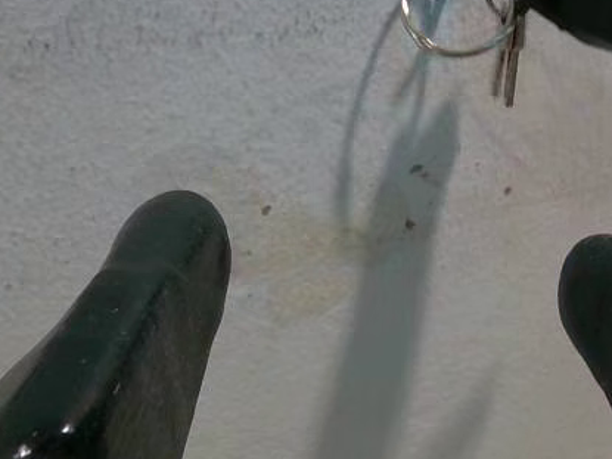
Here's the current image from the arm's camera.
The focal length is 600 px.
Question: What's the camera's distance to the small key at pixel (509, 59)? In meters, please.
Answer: 0.241

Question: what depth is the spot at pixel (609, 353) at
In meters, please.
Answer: 0.086

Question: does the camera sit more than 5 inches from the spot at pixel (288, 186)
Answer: yep

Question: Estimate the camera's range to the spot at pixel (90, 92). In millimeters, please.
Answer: 200

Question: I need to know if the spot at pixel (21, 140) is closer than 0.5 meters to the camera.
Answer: yep

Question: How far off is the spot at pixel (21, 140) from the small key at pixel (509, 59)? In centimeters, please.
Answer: 18.5

